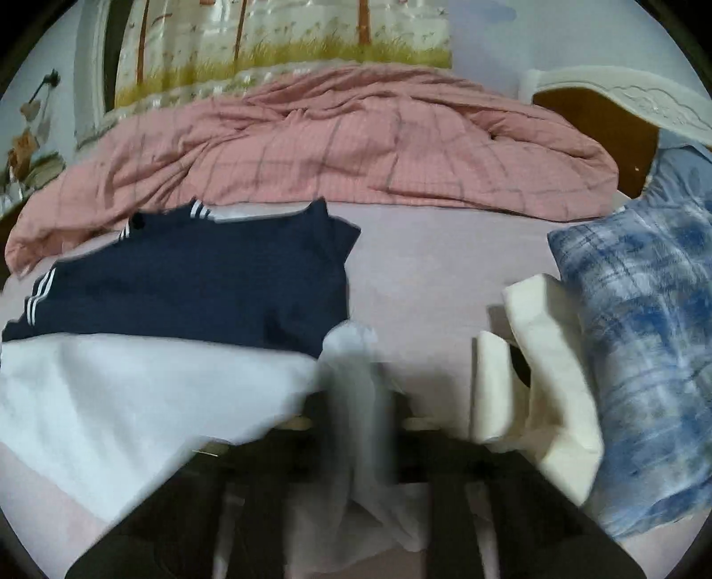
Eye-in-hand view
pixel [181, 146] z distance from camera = 41.5 centimetres
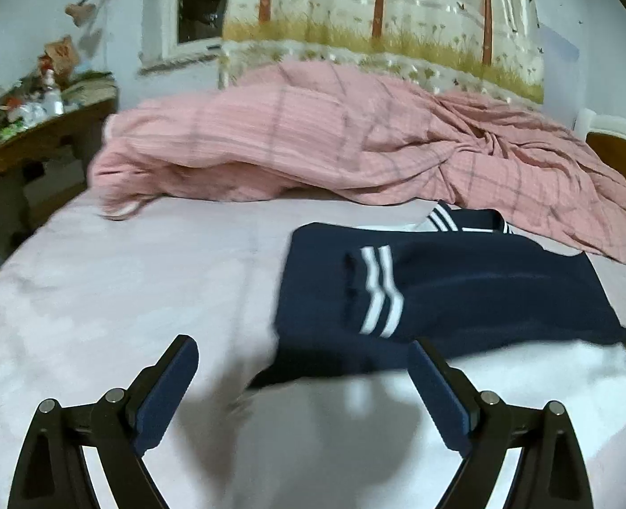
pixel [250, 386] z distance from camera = 18.4 centimetres
